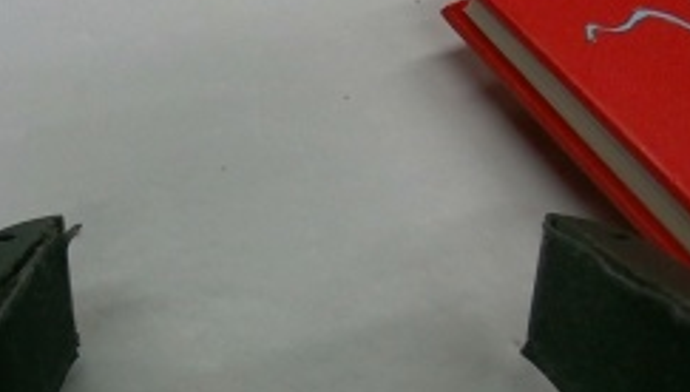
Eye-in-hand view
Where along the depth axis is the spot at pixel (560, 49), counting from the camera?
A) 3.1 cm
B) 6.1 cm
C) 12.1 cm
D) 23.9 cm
C
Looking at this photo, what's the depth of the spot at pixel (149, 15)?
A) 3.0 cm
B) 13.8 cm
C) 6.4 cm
B
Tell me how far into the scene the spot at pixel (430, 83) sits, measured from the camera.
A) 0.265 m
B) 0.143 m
B
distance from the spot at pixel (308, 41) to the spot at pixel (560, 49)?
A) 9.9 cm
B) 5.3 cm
B
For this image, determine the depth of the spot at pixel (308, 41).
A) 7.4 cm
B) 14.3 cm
B
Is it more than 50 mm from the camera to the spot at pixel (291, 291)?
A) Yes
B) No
A
